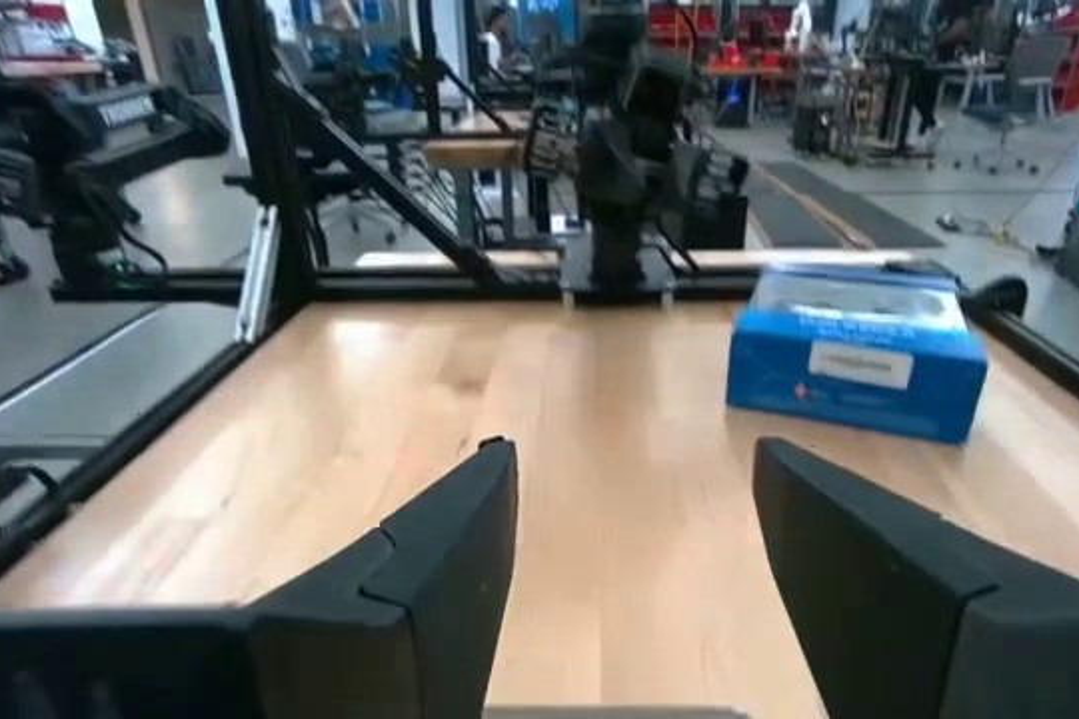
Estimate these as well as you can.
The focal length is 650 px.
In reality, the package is 16.7cm wide.
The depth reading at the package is 45.1cm.
